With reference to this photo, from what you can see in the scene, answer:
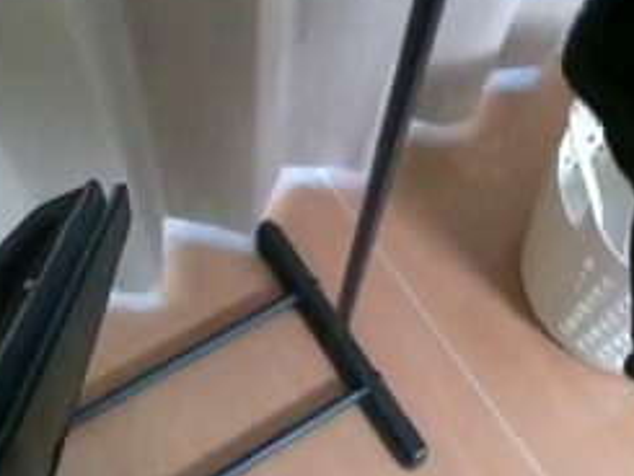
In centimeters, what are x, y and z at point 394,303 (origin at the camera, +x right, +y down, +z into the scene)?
(11.4, 9.7, 125.0)

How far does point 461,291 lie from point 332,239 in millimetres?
210

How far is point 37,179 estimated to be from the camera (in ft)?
3.08

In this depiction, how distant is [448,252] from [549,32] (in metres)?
0.40

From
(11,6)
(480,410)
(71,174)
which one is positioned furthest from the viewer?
(480,410)

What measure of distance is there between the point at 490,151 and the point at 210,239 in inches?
18.97

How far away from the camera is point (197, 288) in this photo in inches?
48.69

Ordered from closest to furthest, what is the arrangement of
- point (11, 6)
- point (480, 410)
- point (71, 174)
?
point (11, 6) → point (71, 174) → point (480, 410)

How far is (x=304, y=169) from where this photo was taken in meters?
1.32

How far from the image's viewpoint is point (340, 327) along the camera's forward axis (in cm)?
114.1

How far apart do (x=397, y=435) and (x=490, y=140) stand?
1.772 feet

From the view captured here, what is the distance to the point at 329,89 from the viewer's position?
1.14m

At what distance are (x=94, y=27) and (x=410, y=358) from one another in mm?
663

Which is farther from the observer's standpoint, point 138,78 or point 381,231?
point 381,231

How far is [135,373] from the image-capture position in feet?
3.85

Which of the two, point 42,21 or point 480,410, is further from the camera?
point 480,410

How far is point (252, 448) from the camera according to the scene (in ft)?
3.70

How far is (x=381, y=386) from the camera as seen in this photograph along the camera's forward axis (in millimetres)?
1154

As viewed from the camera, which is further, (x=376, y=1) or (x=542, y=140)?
(x=542, y=140)

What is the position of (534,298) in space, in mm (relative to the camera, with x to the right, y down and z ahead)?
(314, 87, 1214)

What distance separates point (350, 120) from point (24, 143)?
1.561 feet

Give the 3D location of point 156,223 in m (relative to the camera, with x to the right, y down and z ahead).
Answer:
(-0.215, -0.020, 1.154)

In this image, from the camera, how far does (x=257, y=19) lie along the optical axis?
838 mm
